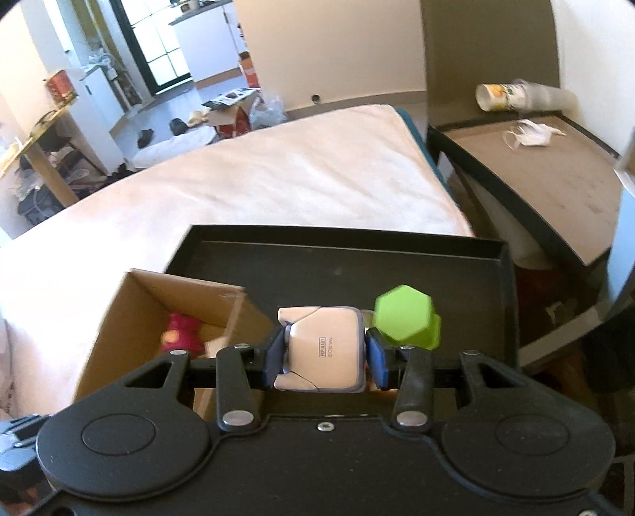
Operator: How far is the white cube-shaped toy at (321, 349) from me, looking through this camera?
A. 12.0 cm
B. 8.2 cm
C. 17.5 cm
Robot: A
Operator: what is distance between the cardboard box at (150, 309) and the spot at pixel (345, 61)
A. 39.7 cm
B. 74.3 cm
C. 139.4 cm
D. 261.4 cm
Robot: C
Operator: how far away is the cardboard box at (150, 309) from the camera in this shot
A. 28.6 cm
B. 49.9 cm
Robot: A
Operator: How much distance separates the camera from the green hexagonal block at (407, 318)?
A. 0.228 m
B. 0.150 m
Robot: A
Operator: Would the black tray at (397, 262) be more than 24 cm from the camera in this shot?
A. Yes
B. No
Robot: A
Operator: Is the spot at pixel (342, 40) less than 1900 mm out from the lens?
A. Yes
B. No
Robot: A
